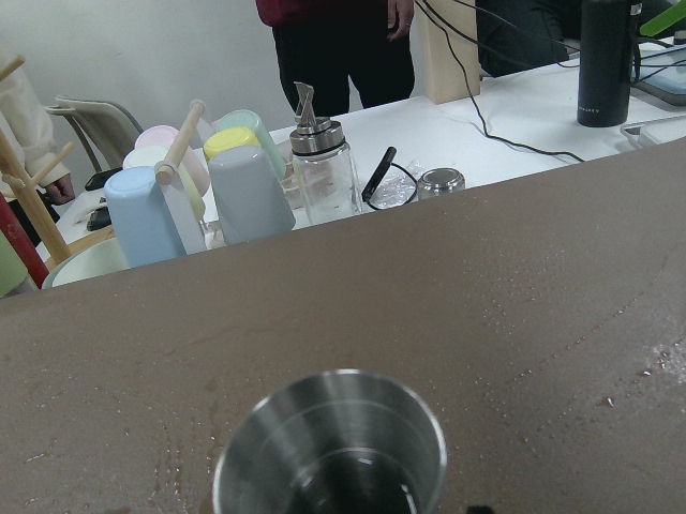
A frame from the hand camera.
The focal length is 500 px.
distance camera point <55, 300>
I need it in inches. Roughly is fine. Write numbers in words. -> sixteen inches
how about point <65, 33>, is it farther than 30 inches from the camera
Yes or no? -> yes
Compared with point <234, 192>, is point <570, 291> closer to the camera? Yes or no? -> yes
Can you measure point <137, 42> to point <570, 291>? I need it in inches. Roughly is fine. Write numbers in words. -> eighty-five inches
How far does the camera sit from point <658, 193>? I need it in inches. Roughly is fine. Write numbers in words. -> fifteen inches
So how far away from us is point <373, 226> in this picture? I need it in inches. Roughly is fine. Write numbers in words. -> sixteen inches
